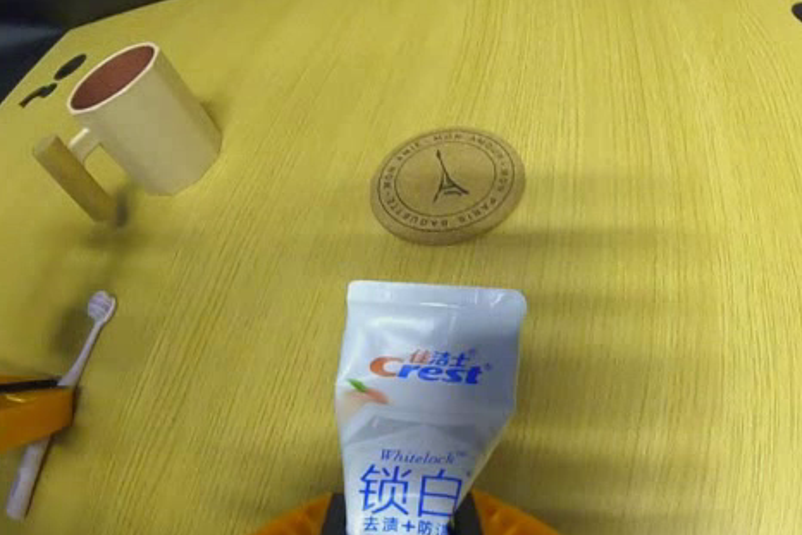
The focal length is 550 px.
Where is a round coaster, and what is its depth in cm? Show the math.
Location: (450, 176)
Edges: (372, 185), (522, 185)
Size in the image = 522 − 372 = 150 px
True size ≈ 9.1 cm
Depth = focal length × true size / size in the image = 550 × 9.1 / 150 = 33.4 cm
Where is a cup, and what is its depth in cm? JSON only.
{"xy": [136, 107], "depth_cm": 32.6}
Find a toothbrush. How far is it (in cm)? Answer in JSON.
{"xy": [105, 301], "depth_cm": 33.5}
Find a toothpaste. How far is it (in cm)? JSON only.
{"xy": [427, 356], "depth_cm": 13.8}
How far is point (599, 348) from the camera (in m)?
0.247
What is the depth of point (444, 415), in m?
0.130
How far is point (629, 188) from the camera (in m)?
0.293
